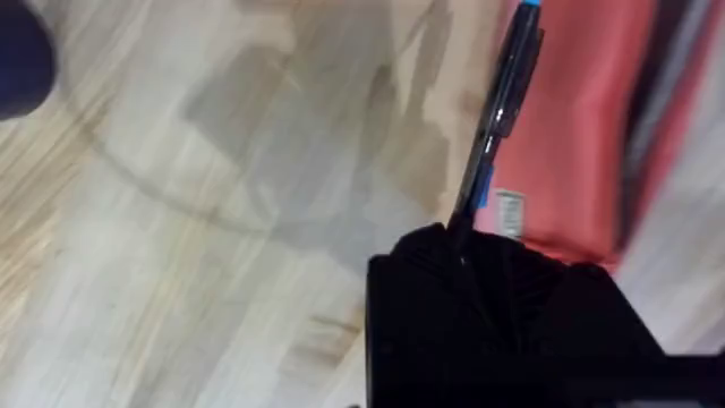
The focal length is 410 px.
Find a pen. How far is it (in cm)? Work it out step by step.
Location: (499, 113)
Endpoints: (480, 117), (513, 128)
Size in the image = √((513 − 480)² + (128 − 117)²) = 35 px
Real size ≈ 1.5 cm
Depth = focal length × real size ÷ size in the image = 410 × 1.5 ÷ 35 = 17.6 cm
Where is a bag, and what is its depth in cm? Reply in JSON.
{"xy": [589, 126], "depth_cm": 22.1}
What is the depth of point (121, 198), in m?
0.267
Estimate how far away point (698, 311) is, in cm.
39.7
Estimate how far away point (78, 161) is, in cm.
25.4
